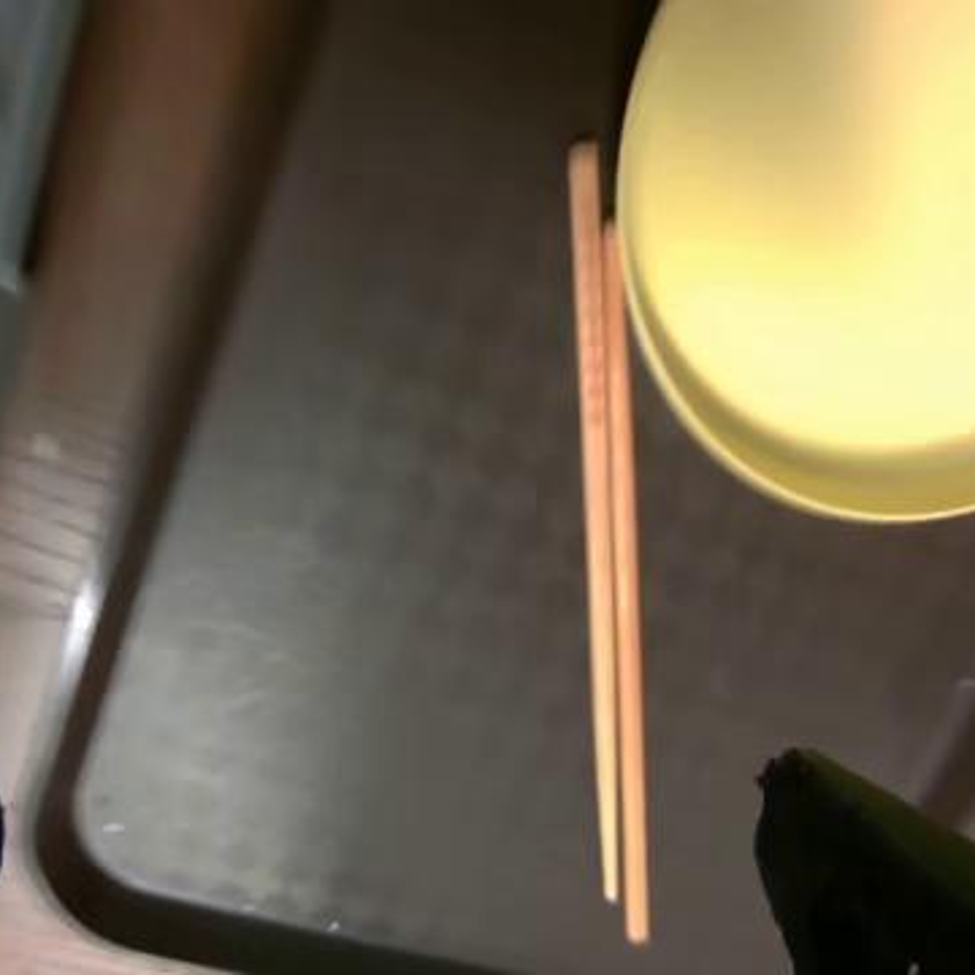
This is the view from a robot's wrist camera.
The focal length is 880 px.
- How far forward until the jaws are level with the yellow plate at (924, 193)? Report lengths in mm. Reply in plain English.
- Ignoring sideways offset, the yellow plate at (924, 193) is ahead of the fingertips along the tool axis by 174 millimeters.
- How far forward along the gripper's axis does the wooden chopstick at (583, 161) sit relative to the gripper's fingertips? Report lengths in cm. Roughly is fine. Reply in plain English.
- The forward offset of the wooden chopstick at (583, 161) from the gripper's fingertips along the approach axis is 17 centimeters.
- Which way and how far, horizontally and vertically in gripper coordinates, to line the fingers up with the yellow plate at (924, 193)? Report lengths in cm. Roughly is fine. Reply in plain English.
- Aligning the claw with the yellow plate at (924, 193) in gripper coordinates takes 15 centimeters to the right and 4 centimeters up.
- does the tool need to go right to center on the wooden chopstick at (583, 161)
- yep
